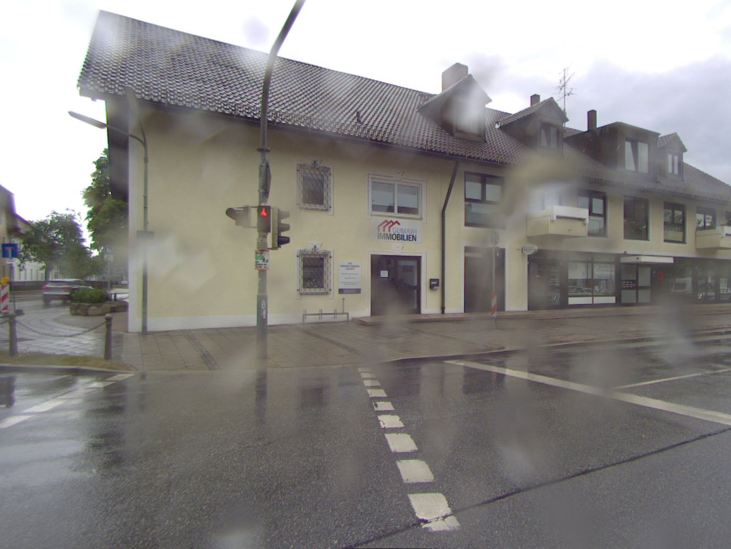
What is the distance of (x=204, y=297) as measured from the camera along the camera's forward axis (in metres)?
13.7

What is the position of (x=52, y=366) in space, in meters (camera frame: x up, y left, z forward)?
(-1.58, 5.59, 8.39)

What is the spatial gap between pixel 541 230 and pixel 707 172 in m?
22.1

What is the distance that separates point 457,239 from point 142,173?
11.1 metres

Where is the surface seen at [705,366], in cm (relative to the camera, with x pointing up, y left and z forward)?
(-163, -626, 793)

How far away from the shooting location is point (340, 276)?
51.2 feet

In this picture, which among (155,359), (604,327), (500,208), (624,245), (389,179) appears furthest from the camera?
(624,245)

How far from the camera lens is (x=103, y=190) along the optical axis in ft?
99.5

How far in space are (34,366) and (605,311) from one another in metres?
20.1

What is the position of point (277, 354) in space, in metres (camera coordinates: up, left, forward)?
(-2.48, 2.82, 14.63)

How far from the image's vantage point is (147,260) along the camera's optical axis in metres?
13.1

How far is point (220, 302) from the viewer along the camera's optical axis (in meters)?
13.9

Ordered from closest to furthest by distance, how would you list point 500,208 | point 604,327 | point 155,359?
1. point 155,359
2. point 604,327
3. point 500,208

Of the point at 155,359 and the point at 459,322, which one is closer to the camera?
the point at 155,359

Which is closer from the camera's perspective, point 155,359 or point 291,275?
point 155,359

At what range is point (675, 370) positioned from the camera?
7.54 metres

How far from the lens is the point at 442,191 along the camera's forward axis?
17.5m

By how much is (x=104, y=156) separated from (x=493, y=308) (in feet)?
94.4

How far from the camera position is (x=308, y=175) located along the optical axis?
15718 mm

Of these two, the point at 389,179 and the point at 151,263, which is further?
the point at 389,179

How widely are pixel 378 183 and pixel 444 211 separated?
2.84m

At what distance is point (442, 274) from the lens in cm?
1744

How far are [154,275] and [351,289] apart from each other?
19.9ft
